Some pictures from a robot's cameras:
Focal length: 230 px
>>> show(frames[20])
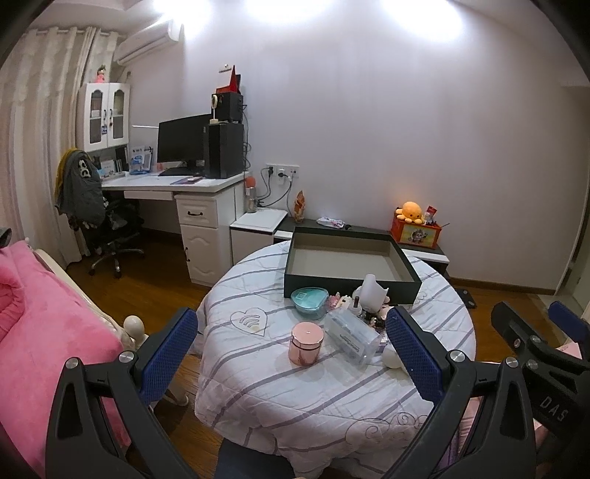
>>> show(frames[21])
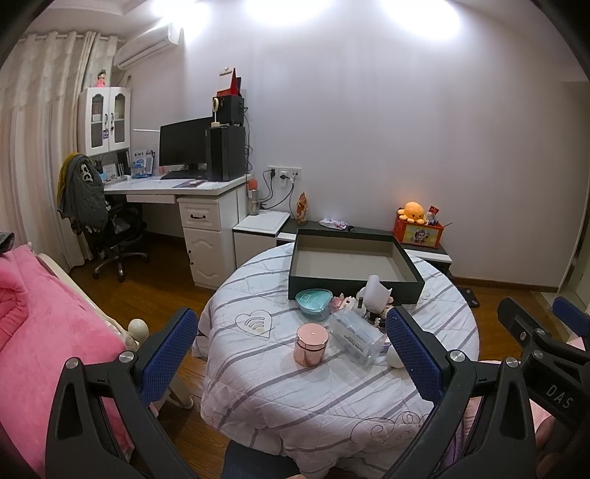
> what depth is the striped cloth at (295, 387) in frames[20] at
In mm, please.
It's about 260 millimeters away.
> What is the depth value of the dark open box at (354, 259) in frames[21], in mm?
Depth: 584 millimeters.
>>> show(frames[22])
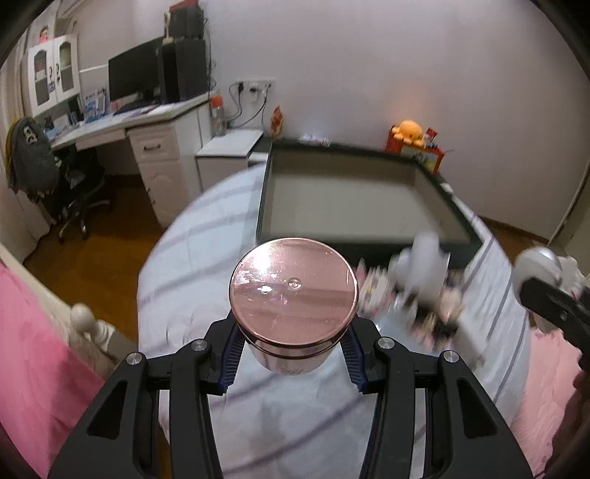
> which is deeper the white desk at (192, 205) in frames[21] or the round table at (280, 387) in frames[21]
The white desk lies farther out.
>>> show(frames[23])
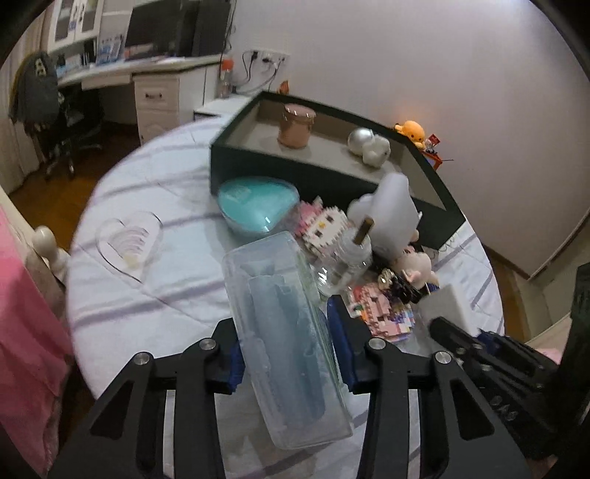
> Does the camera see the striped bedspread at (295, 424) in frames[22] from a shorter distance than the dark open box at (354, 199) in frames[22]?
Yes
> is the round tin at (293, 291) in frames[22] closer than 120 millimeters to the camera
Yes
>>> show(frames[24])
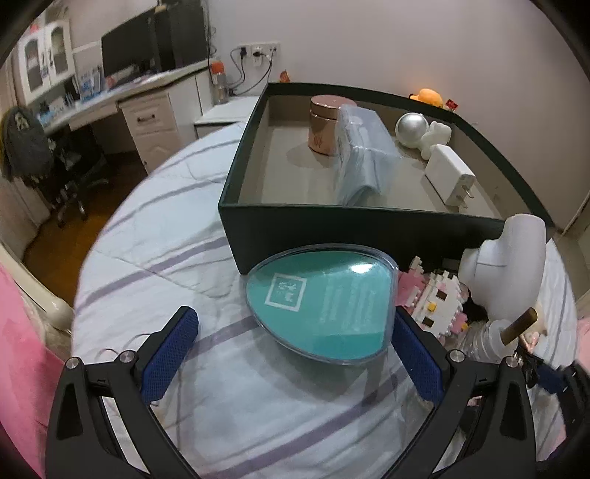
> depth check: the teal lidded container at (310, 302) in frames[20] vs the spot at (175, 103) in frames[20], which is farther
My answer is the spot at (175, 103) in frames[20].
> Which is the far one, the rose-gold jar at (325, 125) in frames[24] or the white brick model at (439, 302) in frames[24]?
The rose-gold jar is the farther one.
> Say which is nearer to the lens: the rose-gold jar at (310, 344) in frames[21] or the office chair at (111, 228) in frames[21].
The rose-gold jar is nearer.
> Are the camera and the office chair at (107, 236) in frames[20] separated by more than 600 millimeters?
Yes
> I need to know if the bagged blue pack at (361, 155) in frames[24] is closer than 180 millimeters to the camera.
Yes
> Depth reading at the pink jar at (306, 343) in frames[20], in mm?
Looks like 278 millimeters.
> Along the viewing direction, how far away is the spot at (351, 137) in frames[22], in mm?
Approximately 1302 millimeters.
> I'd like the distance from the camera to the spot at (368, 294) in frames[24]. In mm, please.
Its depth is about 87 millimeters.
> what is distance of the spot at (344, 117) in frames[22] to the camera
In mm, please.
I'd estimate 1218 millimeters.
